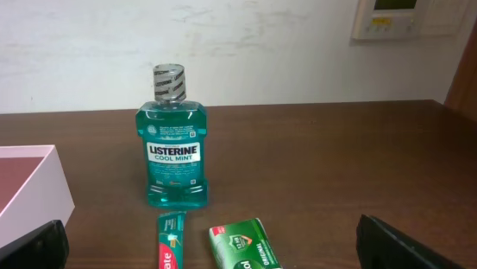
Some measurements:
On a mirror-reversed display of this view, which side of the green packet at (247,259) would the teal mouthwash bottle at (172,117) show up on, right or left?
right
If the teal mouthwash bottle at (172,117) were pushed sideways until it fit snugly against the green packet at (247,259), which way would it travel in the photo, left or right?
right
